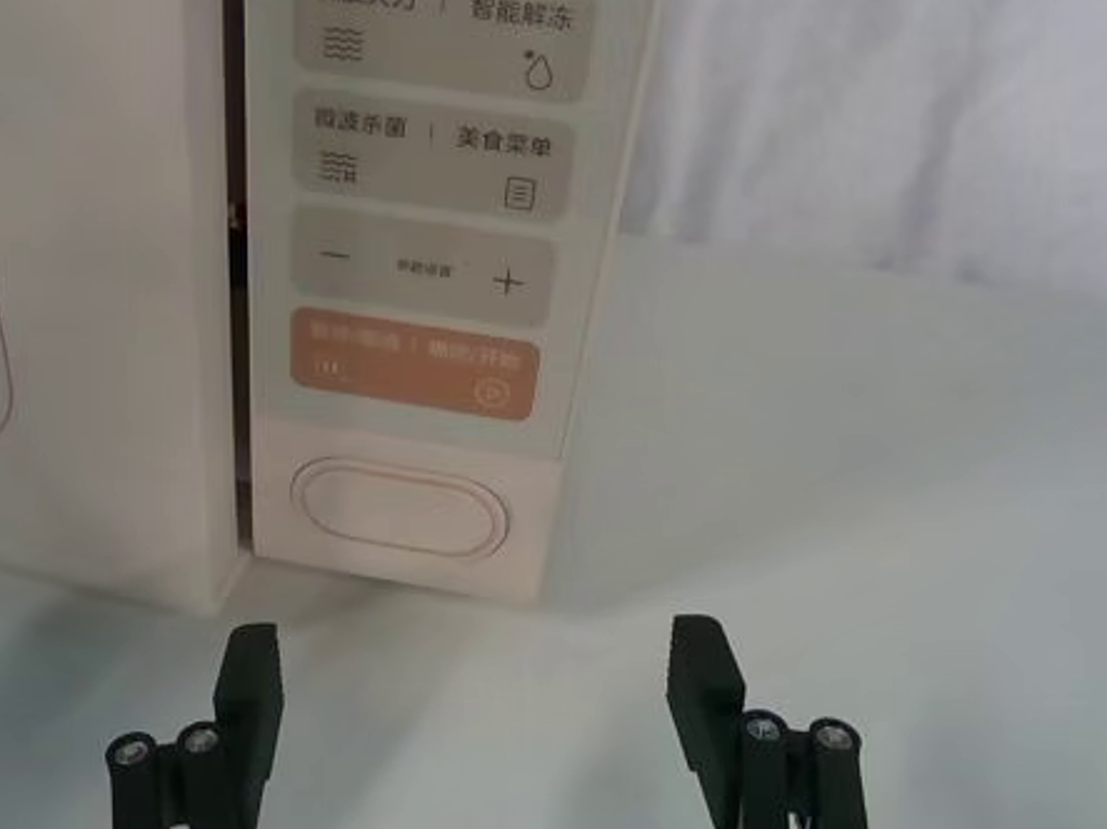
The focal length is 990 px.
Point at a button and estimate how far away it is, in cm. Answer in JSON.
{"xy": [398, 508], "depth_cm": 26.1}
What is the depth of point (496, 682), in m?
0.268
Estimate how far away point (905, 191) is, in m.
0.550
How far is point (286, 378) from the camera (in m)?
0.244
